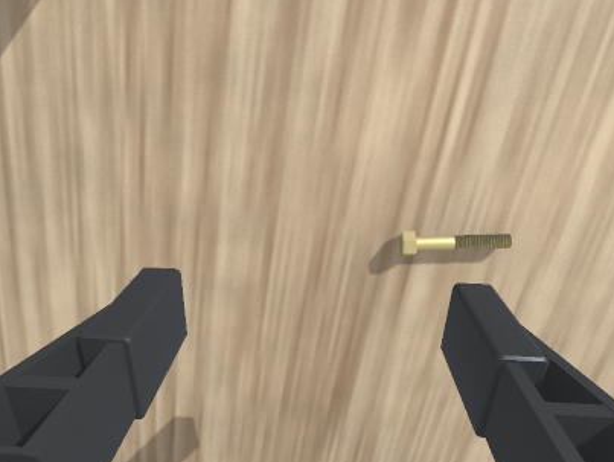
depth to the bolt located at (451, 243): 165 mm
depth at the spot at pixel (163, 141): 166 mm
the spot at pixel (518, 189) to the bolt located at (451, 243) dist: 34 mm
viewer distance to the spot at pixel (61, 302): 190 mm
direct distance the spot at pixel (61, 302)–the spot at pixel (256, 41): 143 mm
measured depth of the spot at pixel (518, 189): 165 mm
